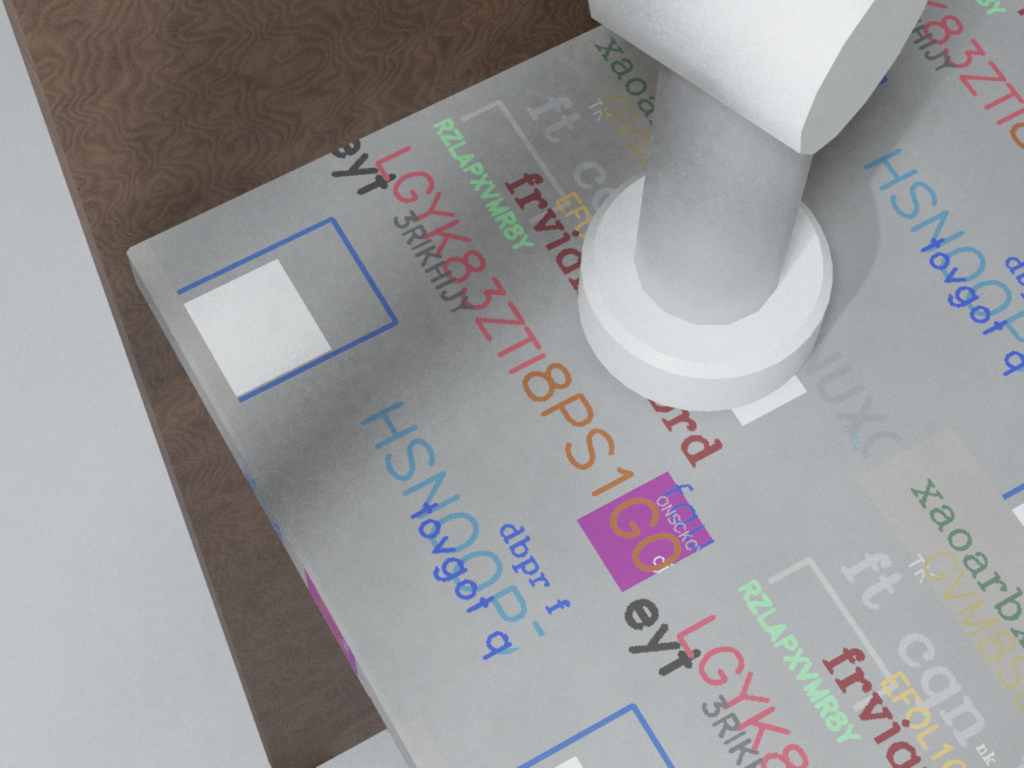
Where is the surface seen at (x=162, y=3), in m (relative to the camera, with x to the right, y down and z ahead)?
(-0.114, -0.124, 0.671)

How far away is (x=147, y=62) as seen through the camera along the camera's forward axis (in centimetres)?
69.2

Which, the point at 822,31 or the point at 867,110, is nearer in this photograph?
the point at 822,31

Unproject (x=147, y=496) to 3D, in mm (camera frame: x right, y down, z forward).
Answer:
(-279, 86, 1569)

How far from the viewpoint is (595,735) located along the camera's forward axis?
27.59 inches

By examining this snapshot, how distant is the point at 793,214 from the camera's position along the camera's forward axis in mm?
686

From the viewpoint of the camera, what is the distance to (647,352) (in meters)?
0.727

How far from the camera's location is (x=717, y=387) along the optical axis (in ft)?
2.402

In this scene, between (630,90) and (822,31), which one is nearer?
(822,31)

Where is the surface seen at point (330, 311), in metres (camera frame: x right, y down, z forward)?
(-0.068, -0.027, 0.771)

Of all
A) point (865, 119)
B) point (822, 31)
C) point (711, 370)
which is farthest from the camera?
point (865, 119)

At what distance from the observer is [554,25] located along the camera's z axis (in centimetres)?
81.0

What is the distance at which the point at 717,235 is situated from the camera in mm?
673

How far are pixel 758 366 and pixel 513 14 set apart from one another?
6.78 inches

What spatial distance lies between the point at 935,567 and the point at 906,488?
31 mm

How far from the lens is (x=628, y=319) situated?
731 mm

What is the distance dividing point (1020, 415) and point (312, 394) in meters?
0.261

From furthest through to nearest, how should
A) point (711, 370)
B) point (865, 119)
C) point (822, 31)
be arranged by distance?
point (865, 119), point (711, 370), point (822, 31)

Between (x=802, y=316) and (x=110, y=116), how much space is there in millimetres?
253

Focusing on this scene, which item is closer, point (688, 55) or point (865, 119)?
point (688, 55)

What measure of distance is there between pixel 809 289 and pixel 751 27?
0.622 feet

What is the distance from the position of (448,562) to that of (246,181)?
172mm

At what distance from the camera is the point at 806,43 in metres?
0.558
